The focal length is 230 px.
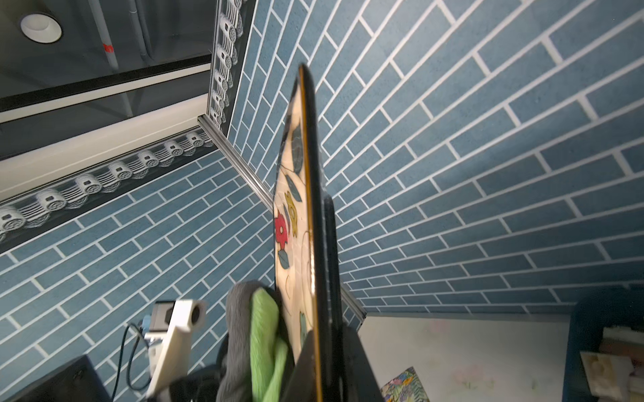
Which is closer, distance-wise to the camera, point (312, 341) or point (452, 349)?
point (312, 341)

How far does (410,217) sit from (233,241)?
56.6 cm

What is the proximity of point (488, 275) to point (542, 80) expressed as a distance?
0.36 meters

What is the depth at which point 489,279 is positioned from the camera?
491 millimetres

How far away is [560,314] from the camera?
0.43 metres

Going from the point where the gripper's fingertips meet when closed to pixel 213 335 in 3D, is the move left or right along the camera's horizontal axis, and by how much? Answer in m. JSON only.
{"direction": "left", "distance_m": 0.325}

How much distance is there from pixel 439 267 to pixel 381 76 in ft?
1.40

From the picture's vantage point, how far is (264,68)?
0.55 metres

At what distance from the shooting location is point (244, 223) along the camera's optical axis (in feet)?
2.62

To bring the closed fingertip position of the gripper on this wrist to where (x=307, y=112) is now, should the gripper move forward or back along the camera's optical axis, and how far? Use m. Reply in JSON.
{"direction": "back", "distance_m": 0.022}

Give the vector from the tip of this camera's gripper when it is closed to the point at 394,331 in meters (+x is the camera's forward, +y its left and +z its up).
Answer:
(0.607, -0.215, -0.308)

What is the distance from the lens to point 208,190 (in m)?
0.76

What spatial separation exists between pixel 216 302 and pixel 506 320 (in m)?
0.75

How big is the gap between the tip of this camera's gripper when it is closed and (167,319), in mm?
217

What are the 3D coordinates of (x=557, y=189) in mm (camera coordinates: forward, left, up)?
(336, -347, 27)

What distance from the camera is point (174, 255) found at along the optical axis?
2.155 ft

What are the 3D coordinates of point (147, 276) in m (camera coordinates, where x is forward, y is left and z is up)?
(0.610, 0.481, -0.171)

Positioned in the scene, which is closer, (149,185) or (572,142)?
(572,142)

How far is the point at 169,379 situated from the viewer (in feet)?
0.69

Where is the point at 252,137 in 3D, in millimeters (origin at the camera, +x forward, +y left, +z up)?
(728, 234, 214)

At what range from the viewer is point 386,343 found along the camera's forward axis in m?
0.69

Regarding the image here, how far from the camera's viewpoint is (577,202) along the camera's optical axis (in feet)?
1.08

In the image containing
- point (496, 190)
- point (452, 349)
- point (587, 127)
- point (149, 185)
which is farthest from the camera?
point (149, 185)

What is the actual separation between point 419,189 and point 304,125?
0.45 metres

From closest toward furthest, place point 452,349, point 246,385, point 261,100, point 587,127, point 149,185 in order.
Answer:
point 246,385
point 587,127
point 452,349
point 261,100
point 149,185

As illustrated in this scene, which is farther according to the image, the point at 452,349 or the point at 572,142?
the point at 452,349

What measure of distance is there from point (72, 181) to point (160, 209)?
7.65 inches
